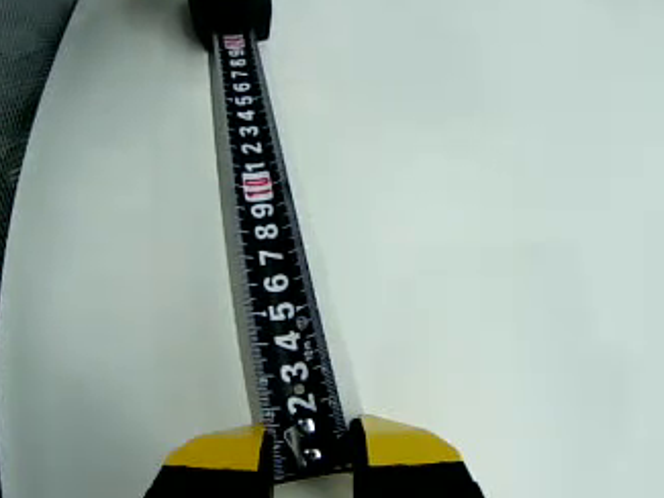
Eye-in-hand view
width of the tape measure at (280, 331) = 2.6 cm
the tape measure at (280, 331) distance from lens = 13.3 cm
